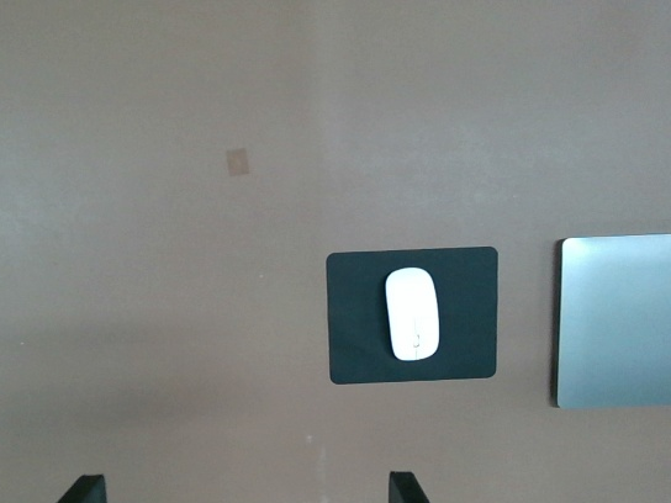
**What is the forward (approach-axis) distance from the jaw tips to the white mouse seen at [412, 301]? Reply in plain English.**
Moving straight along its axis, the tool tip reaches the level of the white mouse seen at [412, 301] after 0.415 metres.

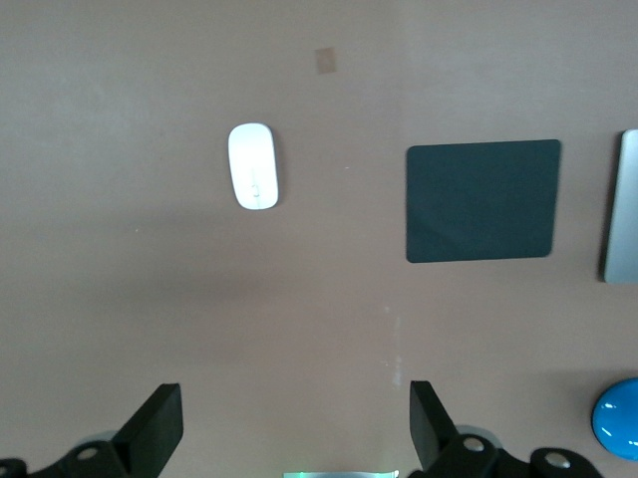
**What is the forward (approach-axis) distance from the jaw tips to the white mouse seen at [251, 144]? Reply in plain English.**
Moving straight along its axis, the tool tip reaches the level of the white mouse seen at [251, 144] after 0.361 metres.

